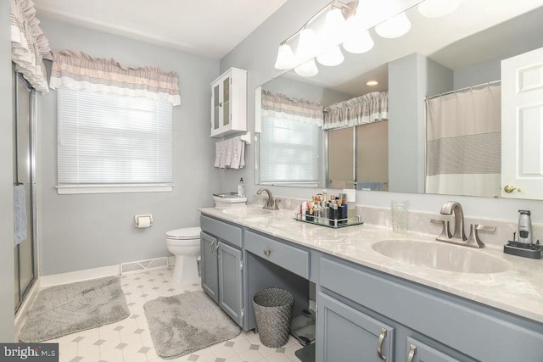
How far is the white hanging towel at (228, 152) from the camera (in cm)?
300.0
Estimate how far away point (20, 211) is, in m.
1.80
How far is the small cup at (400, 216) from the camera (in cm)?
142.5
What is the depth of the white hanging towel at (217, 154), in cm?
327.1
